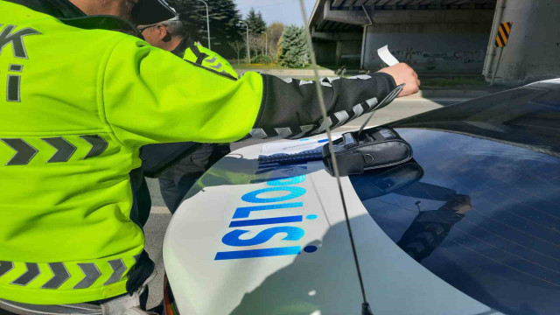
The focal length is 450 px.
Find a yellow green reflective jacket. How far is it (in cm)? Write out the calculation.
Pixel: (208, 59)
Opposite edges: (186, 48), (238, 75)
Apparent size = √((238 - 186)² + (75 - 48)²) = 59 px
Real size ≈ 34.2 cm
Distance = focal length × real size / apparent size = 450 × 34.2 / 59 = 260.8 cm
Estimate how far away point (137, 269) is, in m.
1.338
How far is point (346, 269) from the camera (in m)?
1.242
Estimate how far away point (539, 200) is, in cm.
135.4
